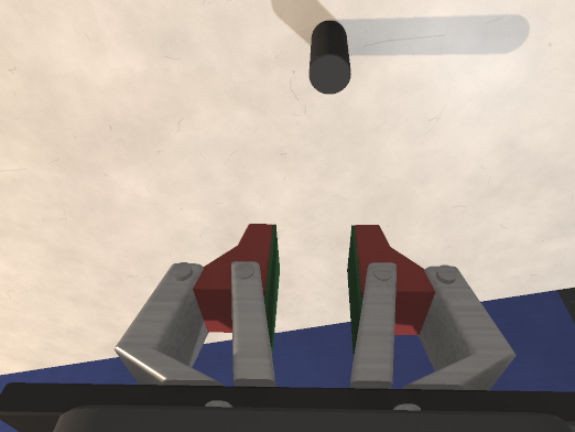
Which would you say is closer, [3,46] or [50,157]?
[3,46]

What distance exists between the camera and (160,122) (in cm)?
31.1

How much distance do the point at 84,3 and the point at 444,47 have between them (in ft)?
0.777

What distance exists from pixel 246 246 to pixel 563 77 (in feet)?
0.911

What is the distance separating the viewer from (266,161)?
33.0cm

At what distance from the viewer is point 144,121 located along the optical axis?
1.023ft

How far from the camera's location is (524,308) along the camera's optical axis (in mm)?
588

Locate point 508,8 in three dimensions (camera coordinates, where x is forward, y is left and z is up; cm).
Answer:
(23.4, -13.8, 13.0)

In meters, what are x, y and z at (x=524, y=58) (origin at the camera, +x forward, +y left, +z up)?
(0.254, -0.161, 0.107)

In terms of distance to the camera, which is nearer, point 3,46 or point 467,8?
point 467,8

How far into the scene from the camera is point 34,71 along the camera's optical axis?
289 millimetres

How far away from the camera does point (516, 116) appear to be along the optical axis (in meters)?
0.283

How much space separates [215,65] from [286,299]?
0.287 m

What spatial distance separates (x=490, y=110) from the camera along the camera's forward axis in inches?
11.10

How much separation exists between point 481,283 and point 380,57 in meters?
0.289

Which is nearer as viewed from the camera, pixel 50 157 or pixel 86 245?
pixel 50 157

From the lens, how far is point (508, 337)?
0.567m

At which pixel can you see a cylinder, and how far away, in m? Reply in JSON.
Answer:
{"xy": [329, 57], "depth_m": 0.208}
